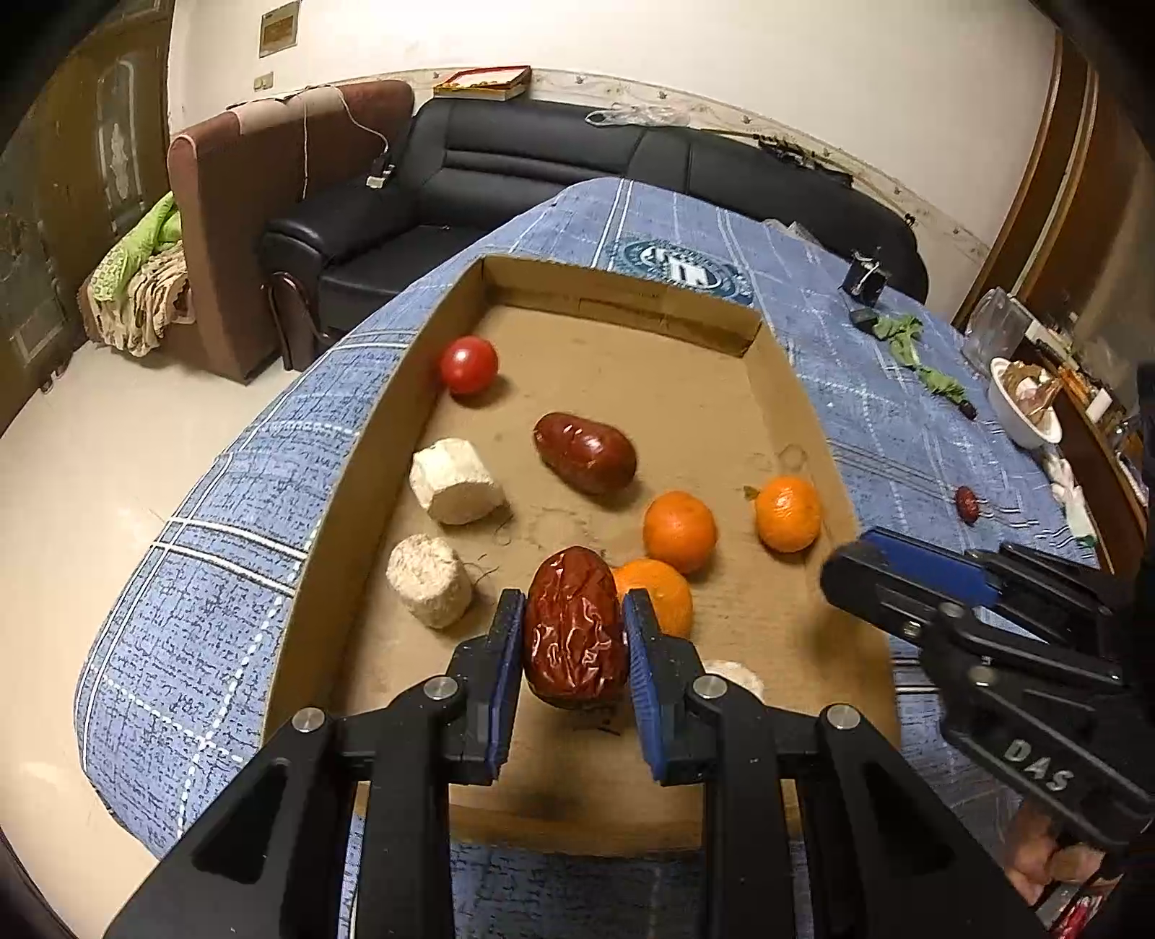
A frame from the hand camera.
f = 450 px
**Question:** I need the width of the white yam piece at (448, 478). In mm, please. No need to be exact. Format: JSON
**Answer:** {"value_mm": 28}

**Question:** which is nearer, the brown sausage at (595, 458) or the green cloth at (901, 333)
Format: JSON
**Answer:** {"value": "brown sausage"}

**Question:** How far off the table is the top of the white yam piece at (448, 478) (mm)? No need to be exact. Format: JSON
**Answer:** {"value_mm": 26}

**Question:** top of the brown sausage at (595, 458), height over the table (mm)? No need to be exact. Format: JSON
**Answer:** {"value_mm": 27}

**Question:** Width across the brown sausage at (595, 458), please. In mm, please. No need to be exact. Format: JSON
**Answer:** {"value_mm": 29}

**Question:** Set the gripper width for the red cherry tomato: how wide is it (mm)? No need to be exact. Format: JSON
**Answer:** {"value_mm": 29}

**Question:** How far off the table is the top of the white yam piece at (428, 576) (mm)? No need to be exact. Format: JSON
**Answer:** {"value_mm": 28}

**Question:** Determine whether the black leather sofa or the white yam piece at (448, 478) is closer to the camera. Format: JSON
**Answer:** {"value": "white yam piece"}

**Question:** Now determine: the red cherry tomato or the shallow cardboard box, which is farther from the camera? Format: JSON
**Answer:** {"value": "shallow cardboard box"}

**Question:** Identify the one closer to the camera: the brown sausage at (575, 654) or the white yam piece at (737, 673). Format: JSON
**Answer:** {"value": "brown sausage"}

